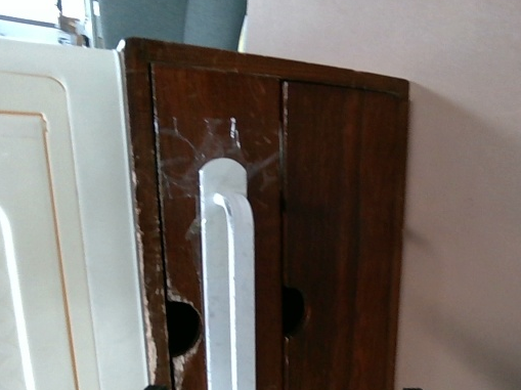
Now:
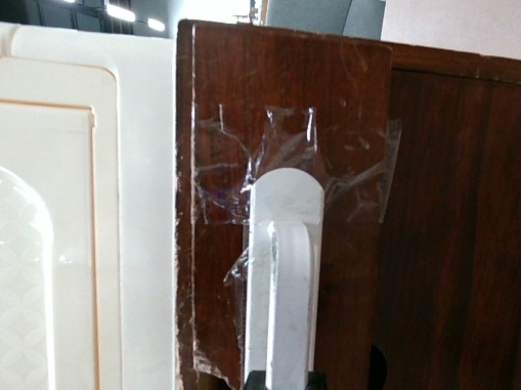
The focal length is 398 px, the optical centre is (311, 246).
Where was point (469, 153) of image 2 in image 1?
[352, 142]
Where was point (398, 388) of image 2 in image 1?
[317, 319]
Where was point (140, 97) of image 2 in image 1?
[90, 104]
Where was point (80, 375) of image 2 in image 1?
[55, 356]
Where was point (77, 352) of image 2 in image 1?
[50, 337]
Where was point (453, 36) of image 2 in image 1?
[320, 38]
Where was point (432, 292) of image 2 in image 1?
[335, 245]
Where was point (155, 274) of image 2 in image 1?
[118, 258]
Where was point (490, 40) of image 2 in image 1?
[351, 48]
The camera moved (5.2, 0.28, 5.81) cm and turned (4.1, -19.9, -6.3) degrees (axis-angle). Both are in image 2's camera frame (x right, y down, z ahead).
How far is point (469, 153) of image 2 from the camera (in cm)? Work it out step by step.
Match in image 1: (352, 142)
Lens distortion: small
With the camera's turn undone = (352, 142) rotated by (-4.1, 19.9, 6.3) degrees = (512, 176)
Shift in x = 512 − 469 = 43 px
Pixels from centre = 512 − 311 = 201 px
Depth = (focal length × move right − pixels from centre × move ahead) / shift = (398 × 5.2 − 201 × 5.81) / 43 = (2069.6 − 1167.81) / 43 = 901.79 / 43 = 21.0 cm
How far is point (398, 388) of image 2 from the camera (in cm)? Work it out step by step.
Match in image 1: (317, 319)
Lens distortion: small
With the camera's turn undone = (317, 319) rotated by (-4.1, 19.9, 6.3) degrees = (452, 363)
Shift in x = 452 − 398 = 54 px
Pixels from centre = 452 − 311 = 141 px
Depth = (focal length × move right − pixels from centre × move ahead) / shift = (398 × 5.2 − 141 × 5.81) / 54 = (2069.6 − 819.21) / 54 = 1250.39 / 54 = 23.2 cm
